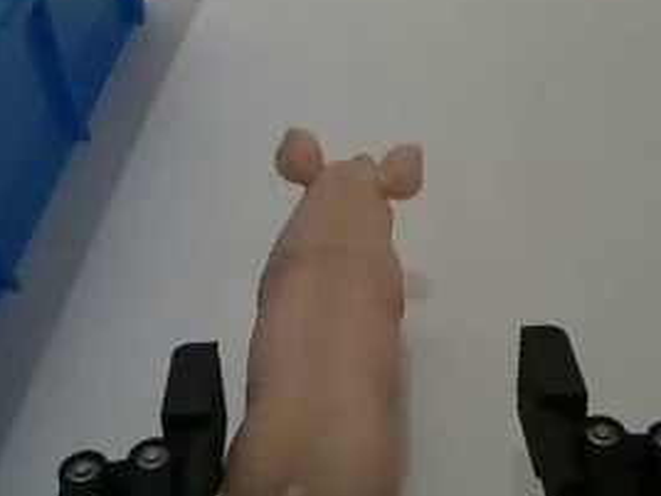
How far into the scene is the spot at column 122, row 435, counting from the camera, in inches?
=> 8.7 in.
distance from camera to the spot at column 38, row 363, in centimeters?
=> 22.9 cm.
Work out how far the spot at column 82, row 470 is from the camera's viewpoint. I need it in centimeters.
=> 15.1 cm.
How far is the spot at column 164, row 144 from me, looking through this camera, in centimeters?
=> 26.8 cm.
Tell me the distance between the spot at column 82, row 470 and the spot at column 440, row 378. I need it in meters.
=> 0.101 m.
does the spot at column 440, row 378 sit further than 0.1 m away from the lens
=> Yes.
